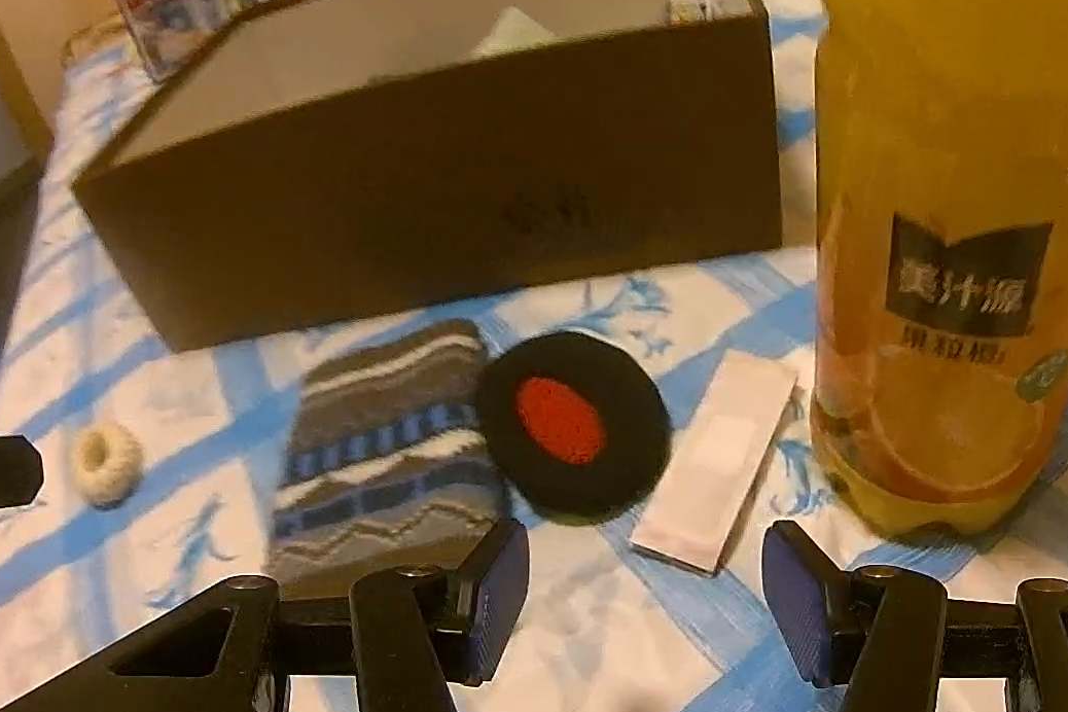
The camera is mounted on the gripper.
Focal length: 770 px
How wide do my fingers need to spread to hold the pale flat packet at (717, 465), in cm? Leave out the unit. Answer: 3
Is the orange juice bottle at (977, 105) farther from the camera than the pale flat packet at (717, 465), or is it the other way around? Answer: pale flat packet
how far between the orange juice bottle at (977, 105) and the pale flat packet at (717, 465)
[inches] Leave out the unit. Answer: 6
